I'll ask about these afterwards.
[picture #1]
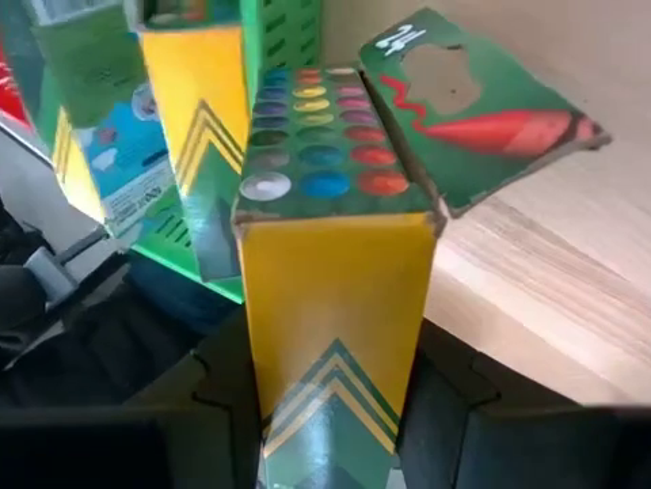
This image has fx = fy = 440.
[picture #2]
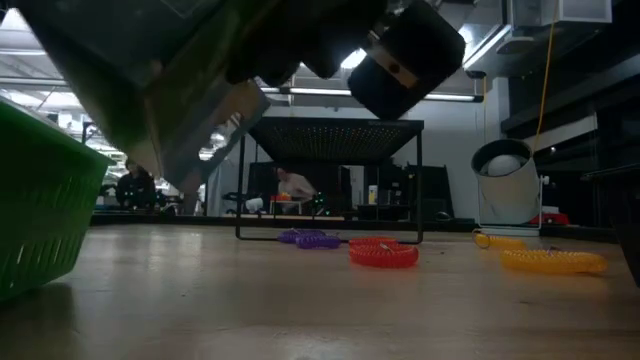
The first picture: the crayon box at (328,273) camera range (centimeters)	6.3
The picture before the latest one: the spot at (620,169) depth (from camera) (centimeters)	14.8
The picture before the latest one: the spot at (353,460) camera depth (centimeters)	8.5
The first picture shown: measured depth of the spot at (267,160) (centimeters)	7.2
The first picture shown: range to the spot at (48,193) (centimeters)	248.8
